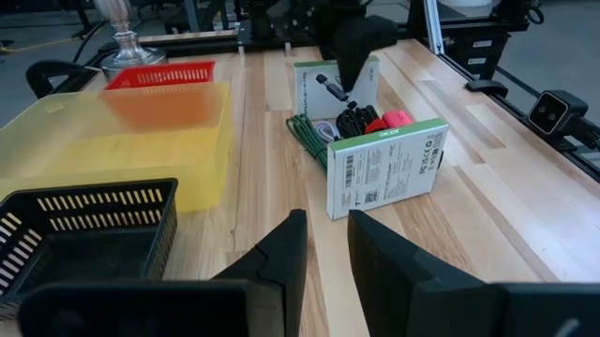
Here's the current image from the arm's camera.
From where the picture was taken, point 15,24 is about 149 inches away.
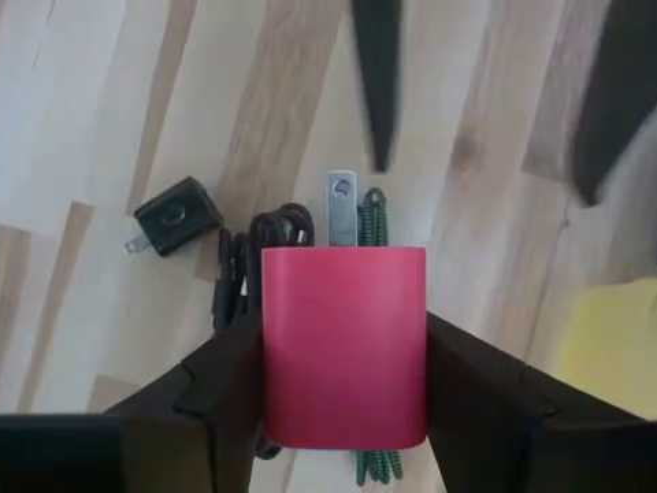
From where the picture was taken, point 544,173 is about 11 inches away.
